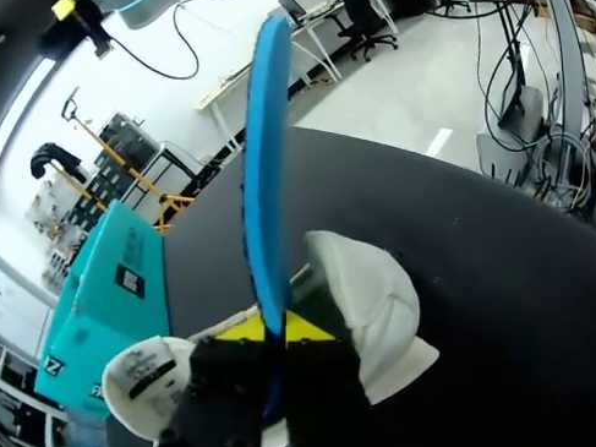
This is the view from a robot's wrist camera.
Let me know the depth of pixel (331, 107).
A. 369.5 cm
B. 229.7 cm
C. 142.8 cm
B

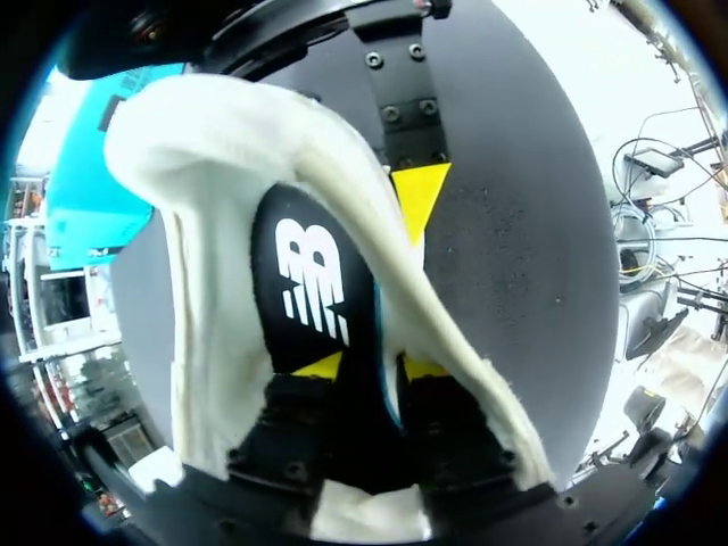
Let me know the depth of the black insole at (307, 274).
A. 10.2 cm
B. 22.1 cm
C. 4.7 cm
A

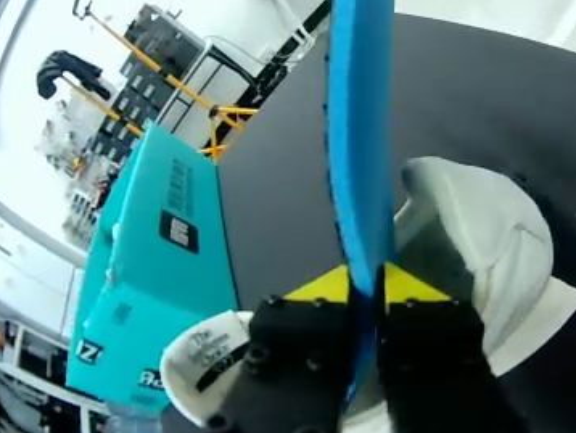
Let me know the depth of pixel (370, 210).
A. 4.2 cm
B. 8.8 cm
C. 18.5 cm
B

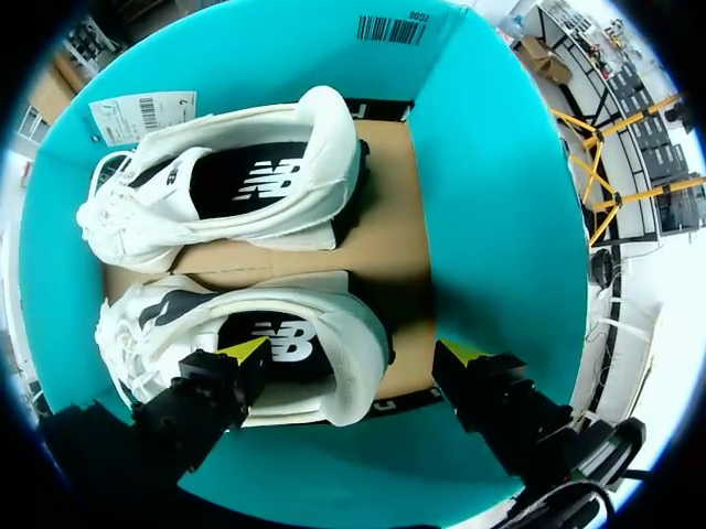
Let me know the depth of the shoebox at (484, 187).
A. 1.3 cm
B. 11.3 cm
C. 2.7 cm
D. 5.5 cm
B

